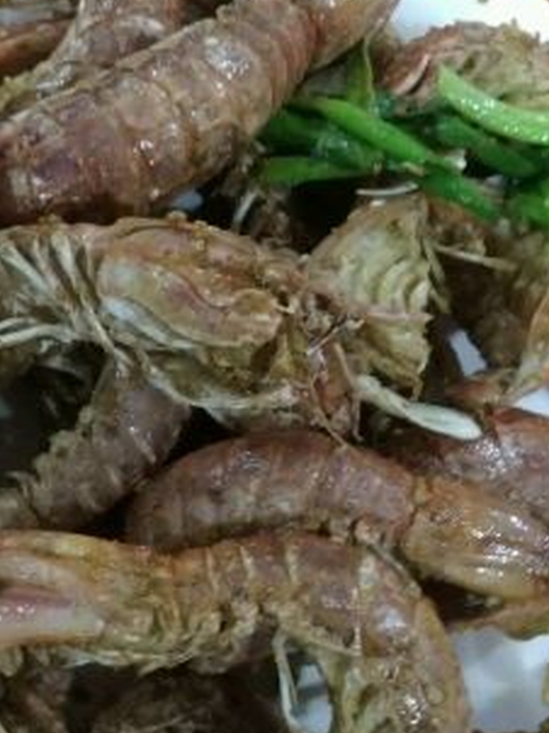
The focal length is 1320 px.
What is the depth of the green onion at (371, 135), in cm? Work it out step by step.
Edges: (290, 112), (452, 172)
Physical span: about 3.9 cm
Apparent span = sqrt((452 - 290)^2 + (172 - 112)^2) = 173 px
Distance from the camera = focal length * physical span / apparent span = 1320 * 3.9 / 173 = 29.8 cm
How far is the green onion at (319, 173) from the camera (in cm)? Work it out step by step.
Edges: (264, 180), (363, 169)
Physical span: about 2.3 cm
Apparent span = sqrt((363 - 264)^2 + (180 - 169)^2) = 100 px
Distance from the camera = focal length * physical span / apparent span = 1320 * 2.3 / 100 = 30.4 cm
